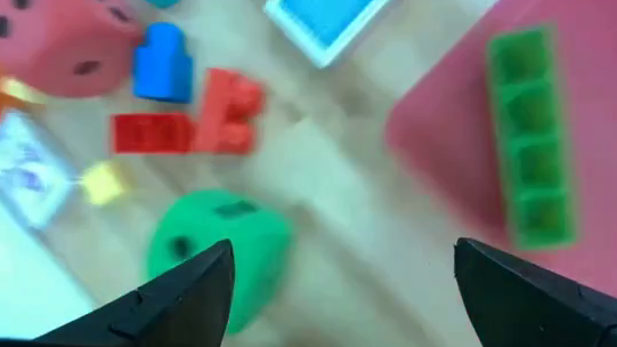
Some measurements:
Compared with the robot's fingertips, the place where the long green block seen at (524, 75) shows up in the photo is higher.
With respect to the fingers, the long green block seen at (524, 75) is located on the right.
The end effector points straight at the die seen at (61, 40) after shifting 7.4 inches left and 2.7 inches up.
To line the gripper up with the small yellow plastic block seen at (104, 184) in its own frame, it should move 7.8 inches left and 1.8 inches down.
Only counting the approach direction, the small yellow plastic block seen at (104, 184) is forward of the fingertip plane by 8.3 inches.
